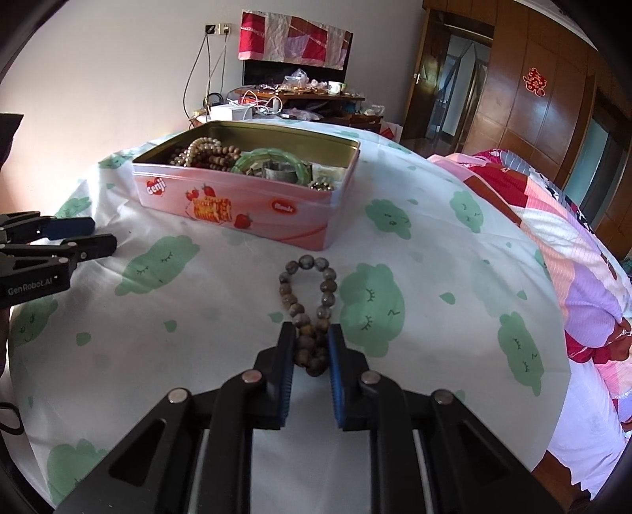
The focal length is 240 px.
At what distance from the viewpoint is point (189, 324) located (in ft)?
0.399

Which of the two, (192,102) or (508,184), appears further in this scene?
(192,102)

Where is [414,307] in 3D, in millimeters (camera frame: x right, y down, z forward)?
(68, 24, 144)

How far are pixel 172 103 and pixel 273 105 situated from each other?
0.626m

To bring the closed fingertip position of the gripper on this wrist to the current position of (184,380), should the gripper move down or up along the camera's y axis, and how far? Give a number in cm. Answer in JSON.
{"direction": "down", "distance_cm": 1.8}

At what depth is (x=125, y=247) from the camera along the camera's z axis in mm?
153

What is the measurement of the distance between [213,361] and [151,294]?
63 millimetres

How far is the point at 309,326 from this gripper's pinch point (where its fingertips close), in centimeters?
1.1

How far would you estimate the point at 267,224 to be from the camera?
0.551 feet

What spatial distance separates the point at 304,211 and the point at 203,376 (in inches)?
4.49

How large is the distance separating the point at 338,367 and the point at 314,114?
5.160 feet

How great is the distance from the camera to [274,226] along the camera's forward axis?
16.7 cm

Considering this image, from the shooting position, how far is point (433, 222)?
0.717ft

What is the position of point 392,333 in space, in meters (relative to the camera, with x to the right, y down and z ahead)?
(0.048, 0.036, 0.130)

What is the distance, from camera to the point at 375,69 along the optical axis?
5.615ft

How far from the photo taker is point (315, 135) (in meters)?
0.249

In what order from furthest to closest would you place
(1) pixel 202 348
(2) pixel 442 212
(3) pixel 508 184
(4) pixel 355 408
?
(3) pixel 508 184
(2) pixel 442 212
(1) pixel 202 348
(4) pixel 355 408

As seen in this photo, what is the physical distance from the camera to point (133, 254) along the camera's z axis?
0.150 m

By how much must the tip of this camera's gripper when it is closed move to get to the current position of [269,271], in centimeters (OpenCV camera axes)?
(-2.6, -3.6, 2.6)

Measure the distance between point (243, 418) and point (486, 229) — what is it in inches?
11.29

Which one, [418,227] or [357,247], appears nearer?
[357,247]

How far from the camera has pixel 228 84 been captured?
1.155m

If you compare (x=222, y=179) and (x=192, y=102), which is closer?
(x=222, y=179)

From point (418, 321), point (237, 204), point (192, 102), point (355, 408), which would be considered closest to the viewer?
point (355, 408)

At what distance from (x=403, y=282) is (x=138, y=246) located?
20.1 cm

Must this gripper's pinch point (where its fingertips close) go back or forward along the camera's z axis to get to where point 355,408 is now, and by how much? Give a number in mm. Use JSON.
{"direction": "back", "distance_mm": 63}

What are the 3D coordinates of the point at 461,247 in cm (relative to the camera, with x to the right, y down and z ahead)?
(14.5, -2.1, 19.6)
